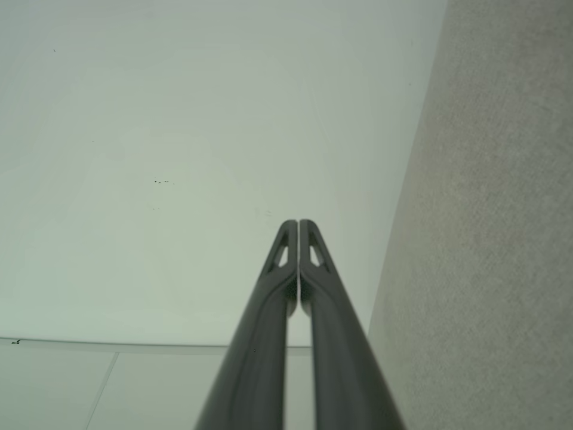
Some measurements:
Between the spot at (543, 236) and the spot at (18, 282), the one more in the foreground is the spot at (543, 236).
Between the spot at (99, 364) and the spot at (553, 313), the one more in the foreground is the spot at (553, 313).
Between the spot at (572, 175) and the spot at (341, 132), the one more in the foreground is the spot at (572, 175).
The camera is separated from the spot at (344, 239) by 75.9 centimetres.
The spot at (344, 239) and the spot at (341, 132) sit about 29.0 centimetres from each other.
